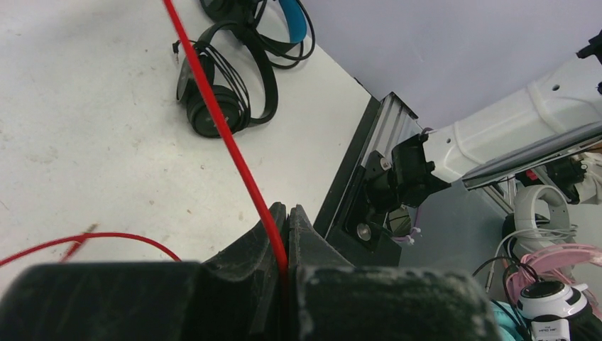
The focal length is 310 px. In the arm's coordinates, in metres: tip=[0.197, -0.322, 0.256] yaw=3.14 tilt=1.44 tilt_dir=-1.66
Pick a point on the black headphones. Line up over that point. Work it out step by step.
Black headphones: at (233, 97)
Spot straight below the gripper: (173, 285)
Offset right in the picture ≈ 0.013 m
Offset up in the picture ≈ 0.221 m
Picture right, in the arm's axes = (cos(yaw), sin(yaw)) = (cos(3.14), sin(3.14)) = (-1.000, 0.002)
Picture up, in the arm's axes = (-sin(yaw), cos(yaw)) = (-0.002, -1.000)
Move = offset right × picture right + offset up × picture up = 0.013 × (-1.000, 0.002) + 0.221 × (-0.002, -1.000) = (-0.013, -0.221) m
Target = tip + move = (0.197, -0.322) + (-0.013, -0.221) = (0.184, -0.543) m
Distance to move = √((-0.013)² + (-0.221)²) = 0.221 m
Already lined up (within 0.02 m)? 0.221 ≥ 0.02, so no
